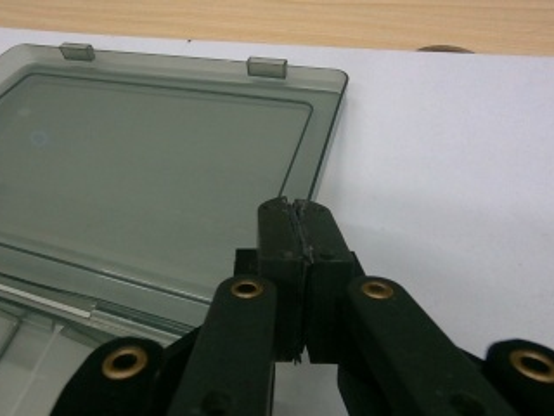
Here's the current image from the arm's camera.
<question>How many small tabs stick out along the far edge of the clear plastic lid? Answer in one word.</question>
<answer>Two</answer>
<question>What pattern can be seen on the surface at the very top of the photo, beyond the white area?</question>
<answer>It has a light wood-grain pattern.</answer>
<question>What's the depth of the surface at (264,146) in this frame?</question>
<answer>~17.1 centimeters</answer>
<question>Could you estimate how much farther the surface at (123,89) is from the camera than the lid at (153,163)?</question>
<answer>~3.1 centimeters</answer>
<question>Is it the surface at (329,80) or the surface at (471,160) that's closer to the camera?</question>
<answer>the surface at (471,160)</answer>
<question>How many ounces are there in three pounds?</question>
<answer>48 ounces</answer>
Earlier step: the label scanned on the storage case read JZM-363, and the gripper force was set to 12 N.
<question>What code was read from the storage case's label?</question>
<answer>JZM-363</answer>
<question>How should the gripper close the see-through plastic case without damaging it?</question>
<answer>Swing the lid gently, without forcing the hinge</answer>
